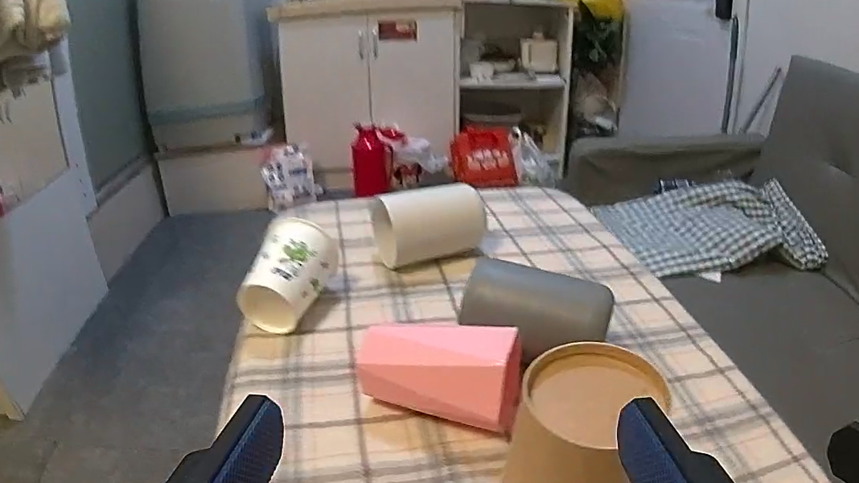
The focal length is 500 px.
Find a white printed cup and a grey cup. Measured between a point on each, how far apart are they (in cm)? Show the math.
White printed cup: at (287, 275), depth ~ 38.0 cm
Grey cup: at (536, 303), depth ~ 33.4 cm
Gap across the image ~ 18.9 cm
Depth gap = 38.0 - 33.4 = 4.6 cm
Total distance = sqrt(gap across the image**2 + depth gap**2) = sqrt(18.9**2 + 4.6**2) = 19.5 cm
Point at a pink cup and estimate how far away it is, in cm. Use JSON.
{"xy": [444, 376], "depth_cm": 29.1}
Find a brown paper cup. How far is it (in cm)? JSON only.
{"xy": [577, 456], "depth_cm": 19.9}
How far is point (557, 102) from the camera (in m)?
2.11
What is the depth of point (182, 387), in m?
1.04
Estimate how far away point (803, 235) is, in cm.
89.9
